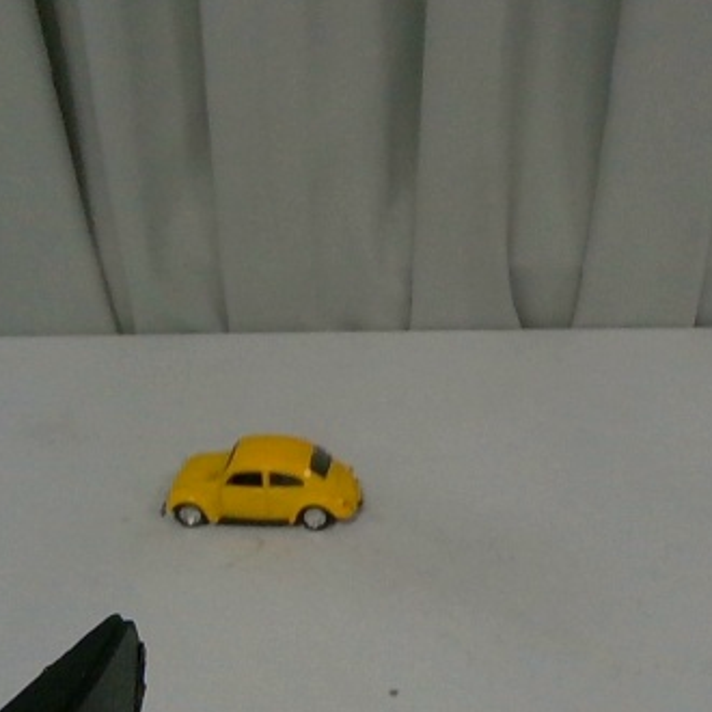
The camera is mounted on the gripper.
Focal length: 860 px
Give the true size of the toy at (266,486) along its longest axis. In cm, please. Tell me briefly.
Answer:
At its longest, the toy at (266,486) measures roughly 10.6 cm.
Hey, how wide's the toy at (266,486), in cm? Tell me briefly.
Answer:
The toy at (266,486) has a width of 5.0 cm.
